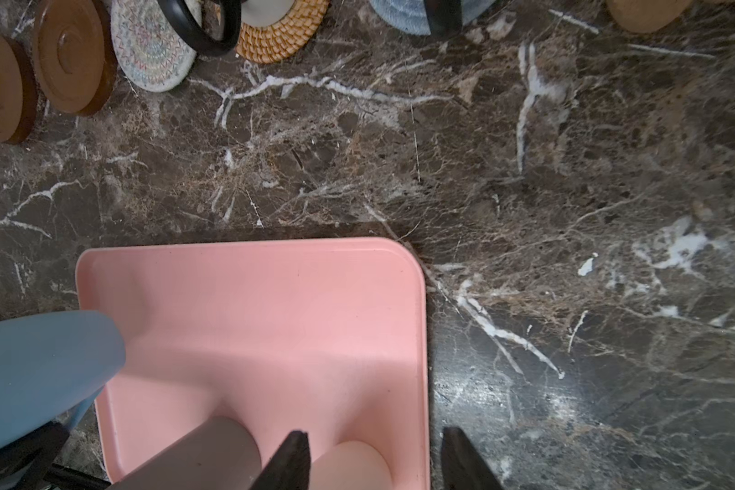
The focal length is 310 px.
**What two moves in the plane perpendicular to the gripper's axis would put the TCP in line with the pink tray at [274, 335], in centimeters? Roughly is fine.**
Move the gripper 9 centimeters left and 8 centimeters down.

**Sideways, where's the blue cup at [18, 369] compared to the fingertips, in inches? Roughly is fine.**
My estimate is 10 inches left.

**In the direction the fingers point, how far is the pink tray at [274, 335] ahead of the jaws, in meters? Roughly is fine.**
Still 0.16 meters.

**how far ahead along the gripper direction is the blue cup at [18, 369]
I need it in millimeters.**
Roughly 103 millimeters.

